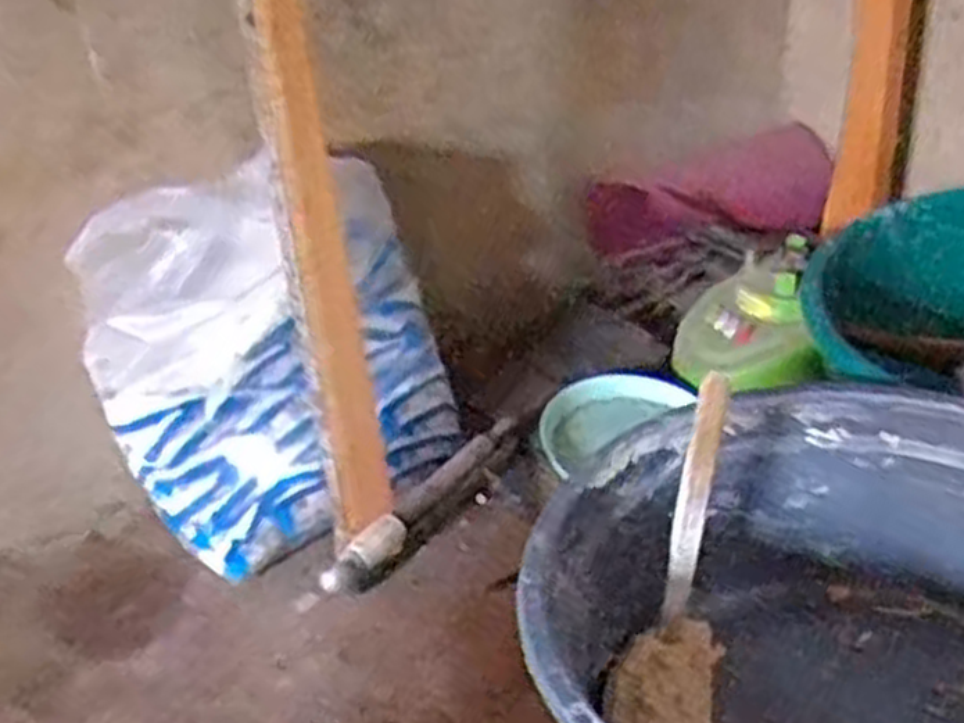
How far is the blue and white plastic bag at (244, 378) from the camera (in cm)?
92.2
